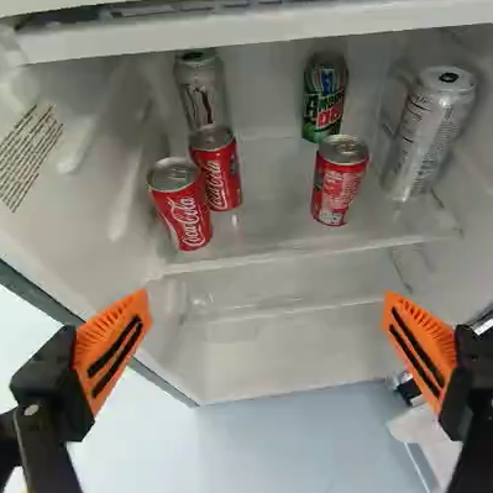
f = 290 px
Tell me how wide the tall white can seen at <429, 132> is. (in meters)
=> 0.062 meters
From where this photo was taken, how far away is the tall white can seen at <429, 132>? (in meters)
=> 0.322 meters
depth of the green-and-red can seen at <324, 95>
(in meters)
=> 0.429 meters
